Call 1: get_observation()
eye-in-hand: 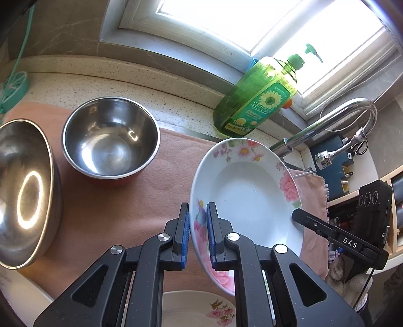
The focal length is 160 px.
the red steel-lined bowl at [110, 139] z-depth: 17.3cm
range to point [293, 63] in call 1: 19.6cm
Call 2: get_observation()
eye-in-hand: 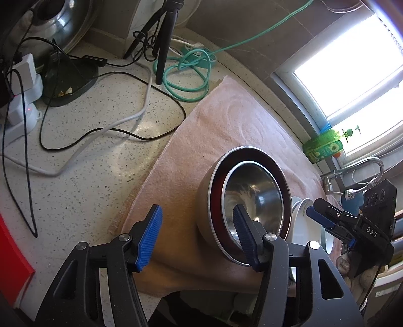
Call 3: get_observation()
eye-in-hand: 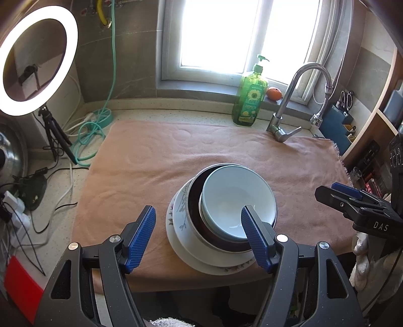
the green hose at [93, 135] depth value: 45.5cm
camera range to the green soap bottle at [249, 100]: 48.4cm
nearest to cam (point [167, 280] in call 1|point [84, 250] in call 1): point [84, 250] in call 1
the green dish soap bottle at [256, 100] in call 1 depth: 25.7cm
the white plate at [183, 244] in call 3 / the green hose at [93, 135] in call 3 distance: 49.0cm
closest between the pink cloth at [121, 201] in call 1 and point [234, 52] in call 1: the pink cloth at [121, 201] in call 1
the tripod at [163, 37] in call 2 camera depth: 20.4cm
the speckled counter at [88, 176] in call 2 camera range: 17.2cm
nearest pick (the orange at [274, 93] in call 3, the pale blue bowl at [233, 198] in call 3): the pale blue bowl
